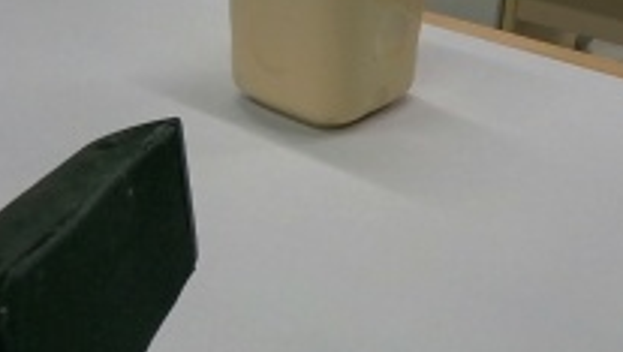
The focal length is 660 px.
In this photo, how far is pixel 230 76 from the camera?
0.40 meters

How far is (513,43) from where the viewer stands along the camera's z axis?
1.729 ft

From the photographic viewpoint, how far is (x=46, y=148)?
1.052ft

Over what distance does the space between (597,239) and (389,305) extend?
96 millimetres

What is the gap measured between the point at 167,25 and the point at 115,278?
16.63 inches

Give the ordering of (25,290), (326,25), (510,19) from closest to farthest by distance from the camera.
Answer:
(25,290)
(326,25)
(510,19)

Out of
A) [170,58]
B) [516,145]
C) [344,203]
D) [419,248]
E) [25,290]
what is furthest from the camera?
[170,58]

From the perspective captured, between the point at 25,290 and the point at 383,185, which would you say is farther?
the point at 383,185

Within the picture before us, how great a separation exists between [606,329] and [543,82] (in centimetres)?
22.7

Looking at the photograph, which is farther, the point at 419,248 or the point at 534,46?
the point at 534,46

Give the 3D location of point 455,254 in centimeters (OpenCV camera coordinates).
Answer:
(5.6, 3.0, 25.1)

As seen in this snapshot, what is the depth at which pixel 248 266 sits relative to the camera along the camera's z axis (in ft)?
0.81

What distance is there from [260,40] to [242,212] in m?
0.10

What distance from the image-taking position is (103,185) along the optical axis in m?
0.08

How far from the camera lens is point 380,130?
0.34 metres

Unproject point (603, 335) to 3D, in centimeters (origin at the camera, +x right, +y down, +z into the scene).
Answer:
(9.7, 5.4, 21.2)

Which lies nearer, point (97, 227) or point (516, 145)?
point (97, 227)

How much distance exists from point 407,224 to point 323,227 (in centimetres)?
3.4

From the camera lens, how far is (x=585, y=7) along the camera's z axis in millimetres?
1405

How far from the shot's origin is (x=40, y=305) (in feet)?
0.22

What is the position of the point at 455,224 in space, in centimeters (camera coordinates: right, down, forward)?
(6.0, 2.0, 26.8)

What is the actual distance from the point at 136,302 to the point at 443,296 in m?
0.16

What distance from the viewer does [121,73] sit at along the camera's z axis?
40.0cm
